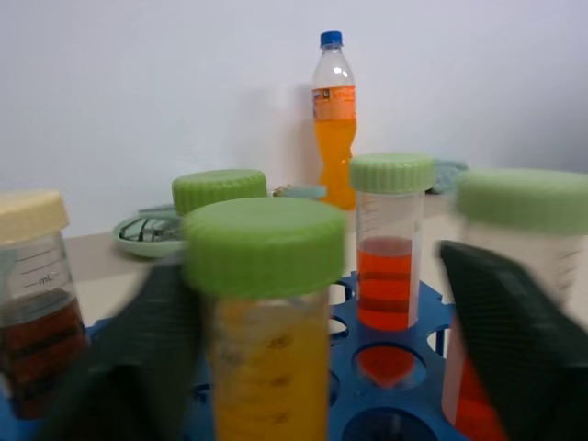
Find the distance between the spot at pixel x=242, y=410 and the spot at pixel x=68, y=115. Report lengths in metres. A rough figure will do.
0.50
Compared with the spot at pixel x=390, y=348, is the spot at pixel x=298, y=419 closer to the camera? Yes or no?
yes
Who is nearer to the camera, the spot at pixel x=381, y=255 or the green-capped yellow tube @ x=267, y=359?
green-capped yellow tube @ x=267, y=359
